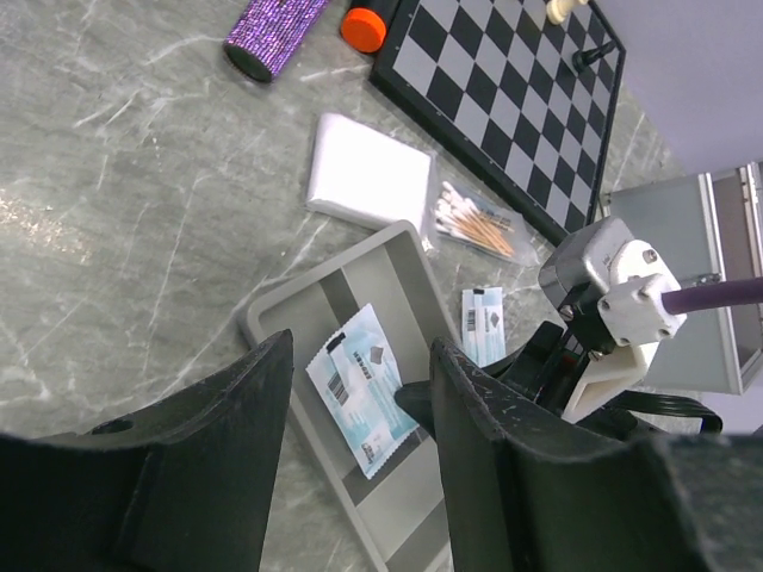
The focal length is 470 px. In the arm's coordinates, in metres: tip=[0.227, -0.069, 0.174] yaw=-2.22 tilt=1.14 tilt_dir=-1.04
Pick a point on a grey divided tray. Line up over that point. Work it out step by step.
Grey divided tray: pixel (396, 509)
Spot straight below the gripper: (195, 341)
Gap right in the picture ≈ 0.158 m
Gap up in the picture ≈ -0.127 m
Picture right, in the arm's axes = (cos(yaw), sin(yaw)) = (cos(-2.22), sin(-2.22)) = (-0.605, -0.797)
Picture up, in the arm's axes = (-sin(yaw), cos(yaw)) = (0.797, -0.605)
Move = gap right × picture right + gap up × picture up = 0.158 × (-0.605, -0.797) + (-0.127) × (0.797, -0.605) = (-0.197, -0.049) m
New position = tip + move = (0.227, -0.069) + (-0.197, -0.049) = (0.030, -0.118) m
Length of the move = √((-0.197)² + (-0.049)²) = 0.203 m
Lined up already (within 0.02 m)? 0.203 ≥ 0.02, so no
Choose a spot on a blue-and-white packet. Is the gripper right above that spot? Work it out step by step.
Blue-and-white packet: pixel (353, 372)
Spot straight below the gripper: (195, 341)
Gap right in the picture ≈ 0.077 m
Gap up in the picture ≈ -0.017 m
Picture right, in the arm's axes = (cos(yaw), sin(yaw)) = (cos(-2.22), sin(-2.22)) = (-0.605, -0.797)
Picture up, in the arm's axes = (-sin(yaw), cos(yaw)) = (0.797, -0.605)
Move = gap right × picture right + gap up × picture up = 0.077 × (-0.605, -0.797) + (-0.017) × (0.797, -0.605) = (-0.060, -0.051) m
New position = tip + move = (0.227, -0.069) + (-0.060, -0.051) = (0.167, -0.120) m
Length of the move = √((-0.060)² + (-0.051)²) = 0.079 m
Lined up (within 0.02 m)? 0.079 ≥ 0.02, so no
